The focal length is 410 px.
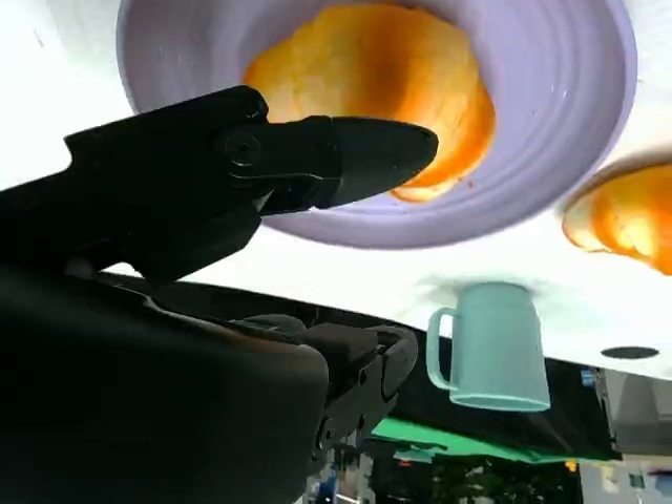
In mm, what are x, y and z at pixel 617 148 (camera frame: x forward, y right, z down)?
(194, 134, -51)

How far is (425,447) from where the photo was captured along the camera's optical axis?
42.12 inches

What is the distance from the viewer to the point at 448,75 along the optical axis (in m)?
0.14

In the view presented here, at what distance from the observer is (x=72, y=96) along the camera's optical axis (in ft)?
0.68

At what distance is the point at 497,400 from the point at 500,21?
0.984 ft

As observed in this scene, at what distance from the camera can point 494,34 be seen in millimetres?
150

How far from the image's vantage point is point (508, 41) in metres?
0.15

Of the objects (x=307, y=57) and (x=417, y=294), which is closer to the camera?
(x=307, y=57)

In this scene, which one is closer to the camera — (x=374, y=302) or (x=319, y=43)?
(x=319, y=43)

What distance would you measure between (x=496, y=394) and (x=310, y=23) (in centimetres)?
28.3

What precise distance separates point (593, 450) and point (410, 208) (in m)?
0.89

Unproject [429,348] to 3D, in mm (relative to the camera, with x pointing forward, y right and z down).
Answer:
(340, 77, 77)

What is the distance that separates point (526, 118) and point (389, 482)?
11.027 feet

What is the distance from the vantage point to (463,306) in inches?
14.18

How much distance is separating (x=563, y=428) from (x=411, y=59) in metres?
0.94

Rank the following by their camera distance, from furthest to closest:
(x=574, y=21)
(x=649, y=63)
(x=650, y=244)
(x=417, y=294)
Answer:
(x=417, y=294) > (x=650, y=244) > (x=649, y=63) > (x=574, y=21)

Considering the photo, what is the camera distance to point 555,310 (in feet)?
1.29

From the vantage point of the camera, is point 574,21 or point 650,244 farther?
point 650,244

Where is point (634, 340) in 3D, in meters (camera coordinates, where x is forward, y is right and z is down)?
(0.448, 0.328, 0.094)

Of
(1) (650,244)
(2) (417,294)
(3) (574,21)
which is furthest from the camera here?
(2) (417,294)

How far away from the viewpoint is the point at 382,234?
0.26 meters

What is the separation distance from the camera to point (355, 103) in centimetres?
13.6

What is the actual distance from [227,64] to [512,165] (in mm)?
141
